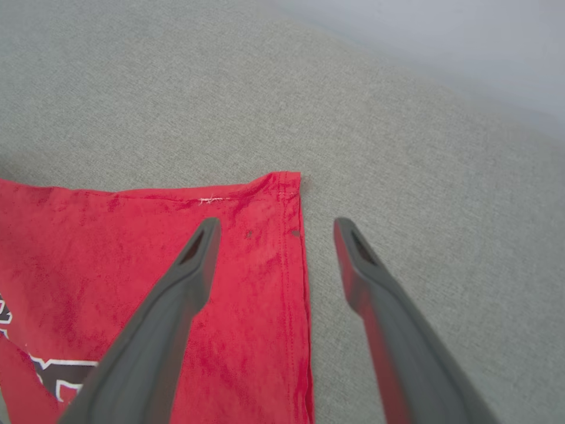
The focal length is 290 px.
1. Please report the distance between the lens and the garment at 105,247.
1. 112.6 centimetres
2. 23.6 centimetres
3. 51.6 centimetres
2
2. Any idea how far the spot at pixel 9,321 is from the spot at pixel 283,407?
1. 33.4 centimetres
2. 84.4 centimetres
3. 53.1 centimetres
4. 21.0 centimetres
4
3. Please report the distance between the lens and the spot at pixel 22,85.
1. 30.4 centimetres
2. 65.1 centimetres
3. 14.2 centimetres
1
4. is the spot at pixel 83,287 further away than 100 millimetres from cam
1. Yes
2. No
1
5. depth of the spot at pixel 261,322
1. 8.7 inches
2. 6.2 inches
1
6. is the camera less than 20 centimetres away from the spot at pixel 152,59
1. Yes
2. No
2
